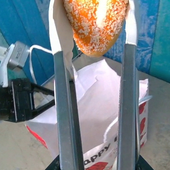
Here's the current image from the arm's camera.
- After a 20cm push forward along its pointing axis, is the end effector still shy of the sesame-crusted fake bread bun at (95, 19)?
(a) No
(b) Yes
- a
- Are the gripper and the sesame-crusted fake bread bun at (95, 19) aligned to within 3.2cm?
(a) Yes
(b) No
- b
